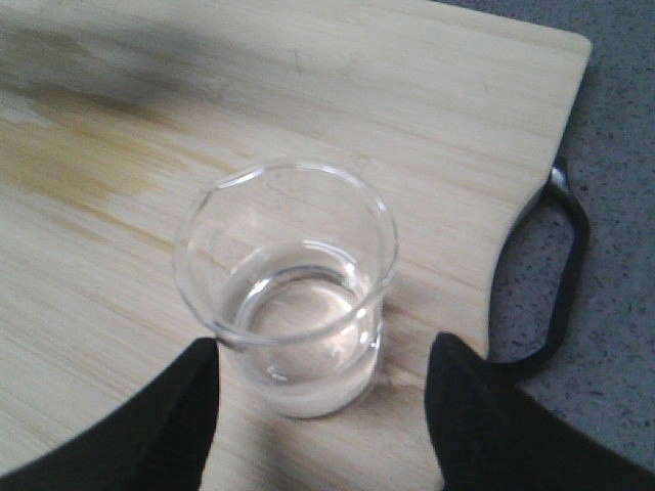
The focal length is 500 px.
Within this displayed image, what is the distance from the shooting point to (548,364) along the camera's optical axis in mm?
170

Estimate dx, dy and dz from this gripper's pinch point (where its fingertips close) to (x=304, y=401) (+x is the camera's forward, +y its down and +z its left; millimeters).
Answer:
(27, 16, 8)

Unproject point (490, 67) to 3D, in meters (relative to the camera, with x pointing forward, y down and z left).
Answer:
(0.237, -0.079, -0.075)

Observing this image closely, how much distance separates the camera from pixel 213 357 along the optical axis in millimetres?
102

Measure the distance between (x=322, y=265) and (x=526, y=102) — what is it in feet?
0.403

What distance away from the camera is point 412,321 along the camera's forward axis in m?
0.161

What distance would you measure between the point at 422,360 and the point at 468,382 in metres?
0.064

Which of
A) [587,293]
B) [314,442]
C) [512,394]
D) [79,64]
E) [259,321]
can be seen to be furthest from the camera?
[79,64]

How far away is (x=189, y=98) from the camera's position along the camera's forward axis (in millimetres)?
229

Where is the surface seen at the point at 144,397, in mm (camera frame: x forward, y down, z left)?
(85, 27, 31)

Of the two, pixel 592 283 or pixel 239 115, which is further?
pixel 239 115

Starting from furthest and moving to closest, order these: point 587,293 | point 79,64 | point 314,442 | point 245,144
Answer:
1. point 79,64
2. point 245,144
3. point 587,293
4. point 314,442

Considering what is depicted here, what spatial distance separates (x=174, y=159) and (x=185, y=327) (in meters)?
0.078

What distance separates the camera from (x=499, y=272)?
0.629 feet

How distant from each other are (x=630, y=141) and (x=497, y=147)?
0.073m

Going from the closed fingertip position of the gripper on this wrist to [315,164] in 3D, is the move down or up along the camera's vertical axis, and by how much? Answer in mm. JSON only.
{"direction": "up", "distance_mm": 59}

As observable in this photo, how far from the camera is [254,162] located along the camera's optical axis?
0.205 meters

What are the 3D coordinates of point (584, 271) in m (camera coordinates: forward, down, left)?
(0.191, 0.014, -0.096)

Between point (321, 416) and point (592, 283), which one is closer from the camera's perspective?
point (321, 416)

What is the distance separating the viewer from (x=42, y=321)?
0.533ft

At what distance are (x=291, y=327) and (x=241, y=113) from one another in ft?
0.356

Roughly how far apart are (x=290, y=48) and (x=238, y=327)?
0.154 metres

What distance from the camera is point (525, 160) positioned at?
20.1cm

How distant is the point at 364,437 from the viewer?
0.459ft

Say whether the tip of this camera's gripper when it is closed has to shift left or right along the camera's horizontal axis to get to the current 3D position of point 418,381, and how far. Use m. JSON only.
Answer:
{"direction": "right", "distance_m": 0.025}

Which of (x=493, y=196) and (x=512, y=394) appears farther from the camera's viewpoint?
(x=493, y=196)

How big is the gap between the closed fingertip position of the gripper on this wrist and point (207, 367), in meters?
0.032
